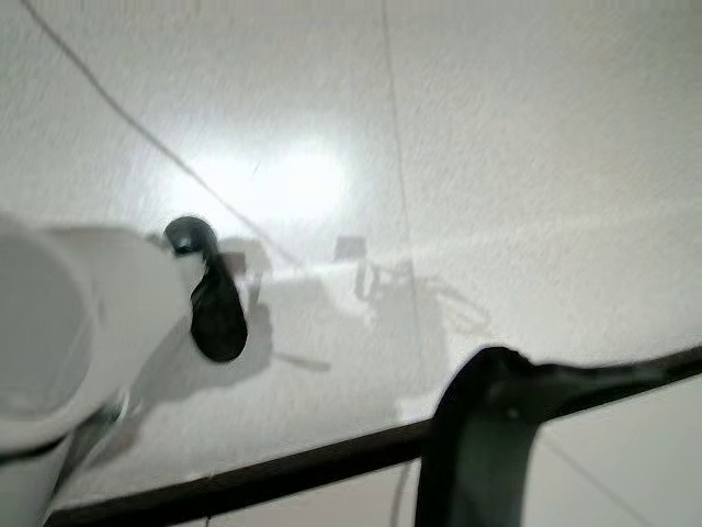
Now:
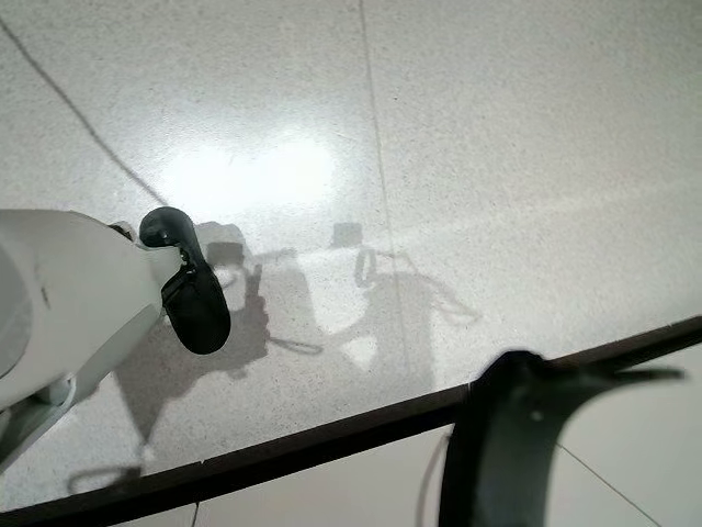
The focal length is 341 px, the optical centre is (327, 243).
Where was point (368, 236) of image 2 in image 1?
[385, 248]
